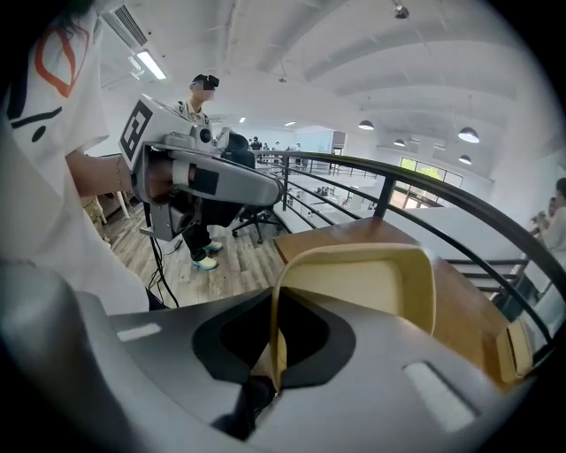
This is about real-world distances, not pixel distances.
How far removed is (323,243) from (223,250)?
128.1cm

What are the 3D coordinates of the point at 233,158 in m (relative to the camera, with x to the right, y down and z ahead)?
(-0.453, -0.591, 1.126)

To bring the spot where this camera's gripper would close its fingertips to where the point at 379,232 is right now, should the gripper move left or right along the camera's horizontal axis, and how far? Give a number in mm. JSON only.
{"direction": "right", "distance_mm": 432}

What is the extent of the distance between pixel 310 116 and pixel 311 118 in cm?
7.3

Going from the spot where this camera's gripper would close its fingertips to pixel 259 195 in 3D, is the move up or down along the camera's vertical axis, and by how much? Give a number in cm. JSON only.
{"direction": "up", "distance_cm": 7.7}

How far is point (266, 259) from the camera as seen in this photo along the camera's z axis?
135.5 centimetres

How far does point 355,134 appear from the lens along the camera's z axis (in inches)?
168.40

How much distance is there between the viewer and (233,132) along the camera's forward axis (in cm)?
100.4

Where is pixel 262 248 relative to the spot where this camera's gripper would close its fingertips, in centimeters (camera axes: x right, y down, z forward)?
(-22.2, 23.8, 139.9)

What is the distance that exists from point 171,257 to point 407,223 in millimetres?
2110

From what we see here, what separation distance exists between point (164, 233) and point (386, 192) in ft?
3.14

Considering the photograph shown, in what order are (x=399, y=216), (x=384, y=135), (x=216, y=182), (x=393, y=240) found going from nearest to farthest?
(x=216, y=182) < (x=393, y=240) < (x=399, y=216) < (x=384, y=135)

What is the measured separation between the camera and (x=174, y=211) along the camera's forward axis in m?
0.13

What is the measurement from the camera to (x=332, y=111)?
12.158ft

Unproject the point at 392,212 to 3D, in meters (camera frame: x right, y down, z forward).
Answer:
(0.696, -0.063, 0.707)

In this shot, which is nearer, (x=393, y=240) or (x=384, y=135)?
(x=393, y=240)

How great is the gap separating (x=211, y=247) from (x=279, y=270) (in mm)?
784

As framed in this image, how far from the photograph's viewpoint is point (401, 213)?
621 mm

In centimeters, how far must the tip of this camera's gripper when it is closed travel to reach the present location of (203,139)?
18.7

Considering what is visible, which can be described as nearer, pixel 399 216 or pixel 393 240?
pixel 393 240

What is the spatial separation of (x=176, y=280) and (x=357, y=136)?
21.349ft

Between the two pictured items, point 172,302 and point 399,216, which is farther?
point 172,302

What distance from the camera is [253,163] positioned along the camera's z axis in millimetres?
1145

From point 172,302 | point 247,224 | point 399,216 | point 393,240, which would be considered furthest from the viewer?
point 247,224

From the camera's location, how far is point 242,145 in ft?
3.52

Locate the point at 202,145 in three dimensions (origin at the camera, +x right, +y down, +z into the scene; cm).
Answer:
(-10.1, -9.7, 14.0)

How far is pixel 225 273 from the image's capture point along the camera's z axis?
114.6cm
